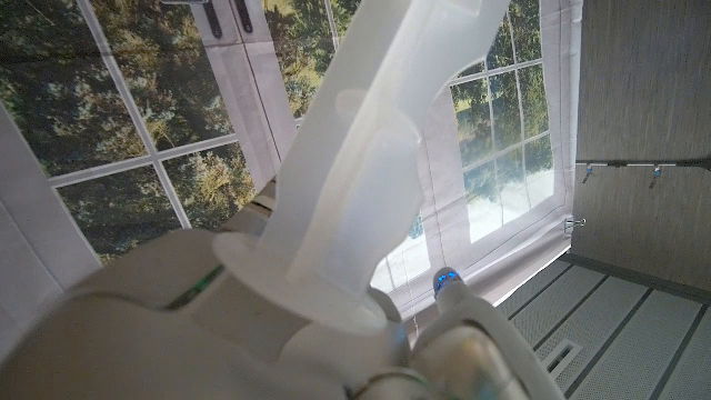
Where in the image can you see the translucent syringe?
[367, 167]

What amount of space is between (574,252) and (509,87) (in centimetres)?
189.3

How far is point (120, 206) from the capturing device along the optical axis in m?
0.354

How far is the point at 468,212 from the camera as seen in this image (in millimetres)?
669

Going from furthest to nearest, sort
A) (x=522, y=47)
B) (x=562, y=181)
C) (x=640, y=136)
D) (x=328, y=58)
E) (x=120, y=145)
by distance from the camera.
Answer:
(x=640, y=136)
(x=562, y=181)
(x=522, y=47)
(x=328, y=58)
(x=120, y=145)

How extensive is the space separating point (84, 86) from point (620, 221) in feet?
8.049

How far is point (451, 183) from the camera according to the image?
626 mm

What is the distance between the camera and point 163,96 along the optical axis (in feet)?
1.167

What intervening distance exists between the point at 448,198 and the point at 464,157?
0.351ft

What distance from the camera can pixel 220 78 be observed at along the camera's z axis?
1.253ft

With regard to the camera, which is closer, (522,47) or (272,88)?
(272,88)

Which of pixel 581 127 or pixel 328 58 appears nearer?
pixel 328 58

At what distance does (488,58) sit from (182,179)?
709 millimetres

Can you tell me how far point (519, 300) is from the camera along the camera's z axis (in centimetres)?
168.9

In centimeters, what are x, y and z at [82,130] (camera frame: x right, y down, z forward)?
(-36.1, -9.4, 32.4)

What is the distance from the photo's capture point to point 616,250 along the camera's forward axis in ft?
5.597

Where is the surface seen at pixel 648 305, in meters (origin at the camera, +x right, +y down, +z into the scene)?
(1.713, 0.527, 1.480)

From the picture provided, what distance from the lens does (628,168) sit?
150.5 cm
